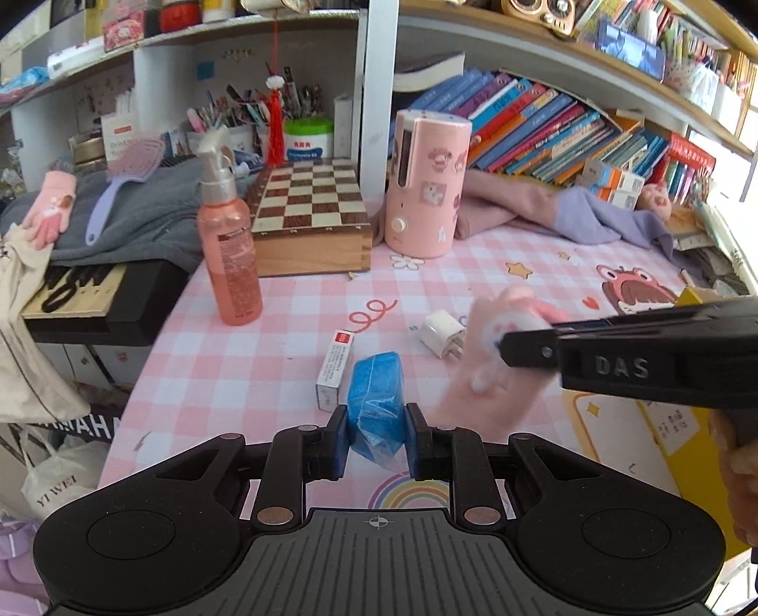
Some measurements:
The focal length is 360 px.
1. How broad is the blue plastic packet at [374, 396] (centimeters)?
2.1 centimeters
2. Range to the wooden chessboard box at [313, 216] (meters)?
0.367 meters
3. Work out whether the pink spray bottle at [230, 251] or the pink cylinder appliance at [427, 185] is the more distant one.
the pink cylinder appliance
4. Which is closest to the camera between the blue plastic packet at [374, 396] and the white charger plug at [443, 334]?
the blue plastic packet
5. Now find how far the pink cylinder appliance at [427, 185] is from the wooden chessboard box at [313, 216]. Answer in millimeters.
126 millimeters
